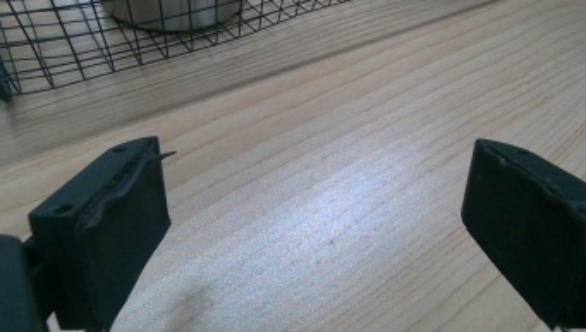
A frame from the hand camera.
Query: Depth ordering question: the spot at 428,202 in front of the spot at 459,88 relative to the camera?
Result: yep
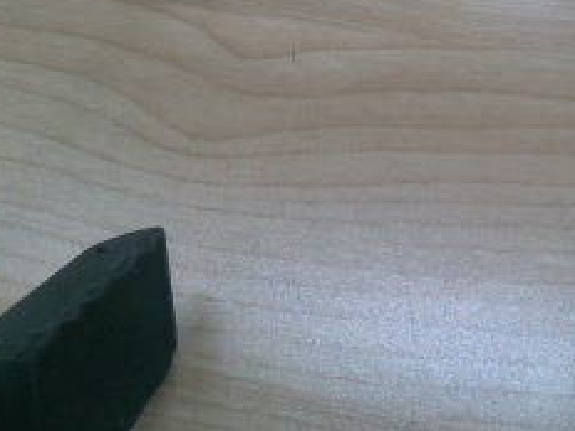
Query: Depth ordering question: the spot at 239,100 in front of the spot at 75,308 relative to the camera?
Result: nope
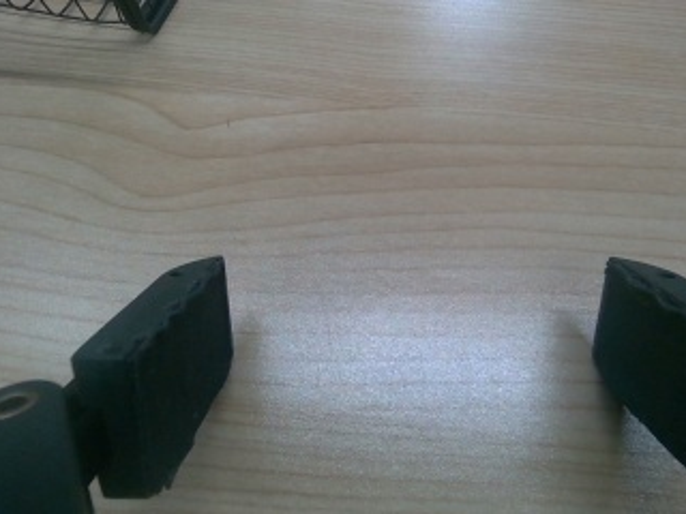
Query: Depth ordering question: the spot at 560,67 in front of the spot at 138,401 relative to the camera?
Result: nope
